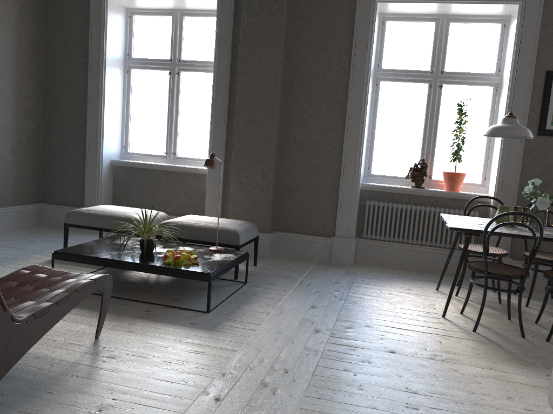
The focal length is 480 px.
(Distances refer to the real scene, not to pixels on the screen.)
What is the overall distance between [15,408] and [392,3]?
181 inches

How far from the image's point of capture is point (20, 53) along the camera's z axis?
17.9 ft

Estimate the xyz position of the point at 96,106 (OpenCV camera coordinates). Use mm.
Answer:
(-2369, -1192, 5660)

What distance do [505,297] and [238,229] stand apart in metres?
2.56

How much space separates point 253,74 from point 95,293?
271 centimetres

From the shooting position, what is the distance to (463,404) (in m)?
2.43

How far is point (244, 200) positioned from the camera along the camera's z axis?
5.18 meters

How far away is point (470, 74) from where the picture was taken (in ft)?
16.8

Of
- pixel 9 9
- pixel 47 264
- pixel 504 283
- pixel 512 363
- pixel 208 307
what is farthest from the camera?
pixel 9 9

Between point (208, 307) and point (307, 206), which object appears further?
point (307, 206)

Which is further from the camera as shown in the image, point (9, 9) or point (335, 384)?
point (9, 9)

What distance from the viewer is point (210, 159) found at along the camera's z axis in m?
3.92

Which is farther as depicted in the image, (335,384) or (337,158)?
(337,158)

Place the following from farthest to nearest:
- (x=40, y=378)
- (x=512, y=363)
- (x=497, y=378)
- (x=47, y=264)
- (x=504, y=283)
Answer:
(x=504, y=283) → (x=47, y=264) → (x=512, y=363) → (x=497, y=378) → (x=40, y=378)

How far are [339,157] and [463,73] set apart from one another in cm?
161

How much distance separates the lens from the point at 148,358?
265 cm

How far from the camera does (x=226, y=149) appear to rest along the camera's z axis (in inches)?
212

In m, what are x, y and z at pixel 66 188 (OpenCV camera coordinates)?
(-2.84, -0.23, 5.89)

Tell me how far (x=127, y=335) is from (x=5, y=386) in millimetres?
770

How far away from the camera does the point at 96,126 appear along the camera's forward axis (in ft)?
18.7

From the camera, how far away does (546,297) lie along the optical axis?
3720mm

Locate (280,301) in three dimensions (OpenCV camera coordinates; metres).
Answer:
(-0.14, 0.76, 3.82)

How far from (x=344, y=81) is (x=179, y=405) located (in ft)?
12.3
